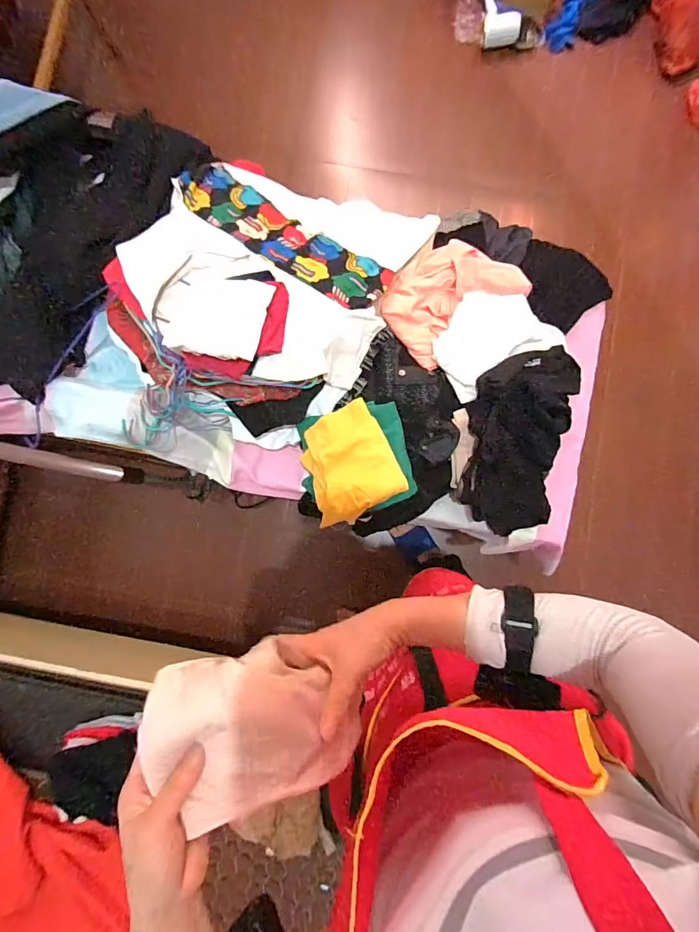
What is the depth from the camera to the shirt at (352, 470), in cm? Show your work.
Opposite edges: (350, 401), (376, 509)
Physical span across the line of sight ≈ 18.4 cm
Span in pixels = √((376 − 350)² + (509 − 401)²) = 111 px
Focal length ≈ 420 px
Depth = focal length × physical span / span in pixels = 420 × 18.4 / 111 = 69.6 cm
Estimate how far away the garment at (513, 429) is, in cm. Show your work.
Opposite edges: (552, 347), (506, 537)
Physical span across the line of sight ≈ 34.8 cm
Span in pixels = √((552 − 506)² + (537 − 347)²) = 195 px
Depth = focal length × physical span / span in pixels = 420 × 34.8 / 195 = 75.0 cm
